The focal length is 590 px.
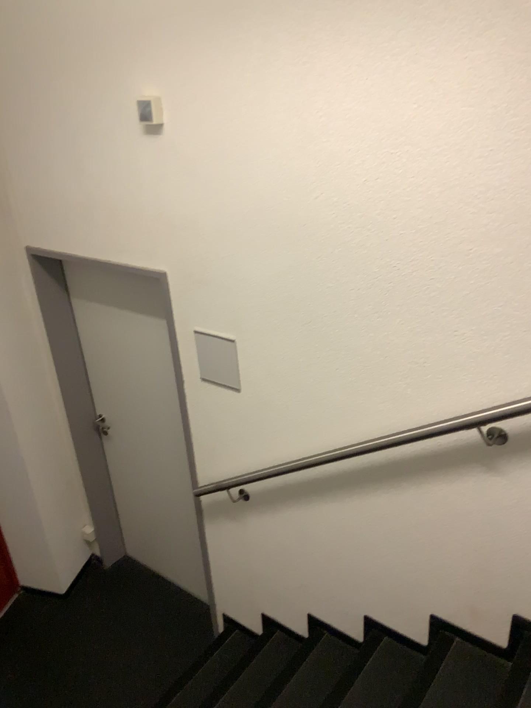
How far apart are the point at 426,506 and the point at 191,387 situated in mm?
1045

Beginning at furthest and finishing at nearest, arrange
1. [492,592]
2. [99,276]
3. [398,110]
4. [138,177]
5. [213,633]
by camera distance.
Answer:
[213,633], [99,276], [138,177], [492,592], [398,110]

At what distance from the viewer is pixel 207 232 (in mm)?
2070

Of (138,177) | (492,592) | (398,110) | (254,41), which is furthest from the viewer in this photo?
(138,177)

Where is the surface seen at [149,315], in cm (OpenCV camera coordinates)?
(-53, -14, 269)

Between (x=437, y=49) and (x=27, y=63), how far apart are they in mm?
1712

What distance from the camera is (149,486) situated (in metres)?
3.26

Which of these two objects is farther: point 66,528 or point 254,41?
point 66,528

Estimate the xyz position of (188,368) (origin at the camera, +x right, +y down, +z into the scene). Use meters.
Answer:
(-0.31, 0.09, 2.39)

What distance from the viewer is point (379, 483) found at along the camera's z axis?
2.03 meters

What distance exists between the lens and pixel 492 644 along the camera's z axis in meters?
1.94

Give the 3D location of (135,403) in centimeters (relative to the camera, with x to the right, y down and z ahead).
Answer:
(-67, 30, 304)

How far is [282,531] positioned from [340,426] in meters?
0.68

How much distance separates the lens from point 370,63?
4.92 feet

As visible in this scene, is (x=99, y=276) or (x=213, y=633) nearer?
(x=99, y=276)

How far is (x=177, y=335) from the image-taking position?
2385 millimetres

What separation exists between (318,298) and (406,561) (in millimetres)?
991

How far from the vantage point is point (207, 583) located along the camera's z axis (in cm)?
295

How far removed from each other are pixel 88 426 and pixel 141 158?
67.0 inches

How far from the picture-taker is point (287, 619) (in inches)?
105

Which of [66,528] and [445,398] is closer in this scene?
[445,398]

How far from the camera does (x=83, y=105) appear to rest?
2.23m

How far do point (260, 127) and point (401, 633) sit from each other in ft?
6.18
